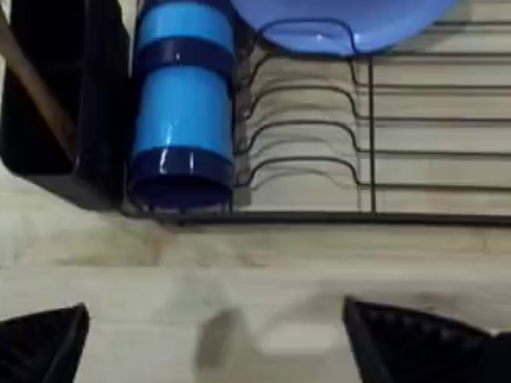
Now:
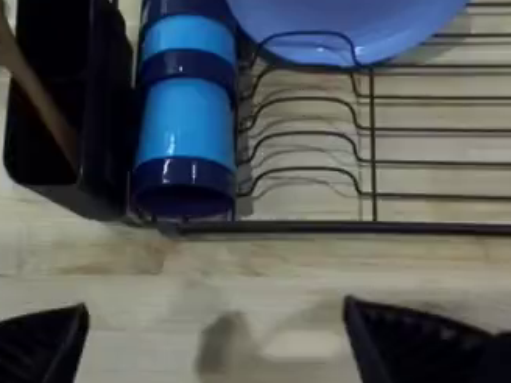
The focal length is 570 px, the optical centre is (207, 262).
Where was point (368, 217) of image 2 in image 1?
[367, 208]
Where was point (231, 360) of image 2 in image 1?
[229, 355]
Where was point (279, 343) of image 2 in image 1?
[277, 336]
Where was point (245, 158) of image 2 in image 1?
[243, 147]
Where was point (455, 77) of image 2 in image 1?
[455, 66]
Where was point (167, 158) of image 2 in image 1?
[164, 147]
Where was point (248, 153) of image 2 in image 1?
[246, 143]
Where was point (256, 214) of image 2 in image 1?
[253, 205]
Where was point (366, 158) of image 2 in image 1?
[365, 147]
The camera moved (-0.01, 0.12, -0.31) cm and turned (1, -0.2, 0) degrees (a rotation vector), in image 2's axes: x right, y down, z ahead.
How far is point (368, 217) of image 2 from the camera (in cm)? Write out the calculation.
Match in image 1: (367, 208)
Lens distortion: small
With the camera's turn undone = (367, 208) rotated by (-1, 0.2, 0) degrees = (369, 218)
Shift in x = 369 - 368 = 1 px, too small to triangulate
Depth: about 45.2 cm
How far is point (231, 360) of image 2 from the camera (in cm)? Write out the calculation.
Match in image 1: (229, 355)
Lens distortion: small
With the camera's turn undone = (229, 355) rotated by (-1, 0.2, 0) degrees = (231, 365)
Shift in y = 365 - 360 = 5 px, too small to triangulate
Depth: about 44.3 cm
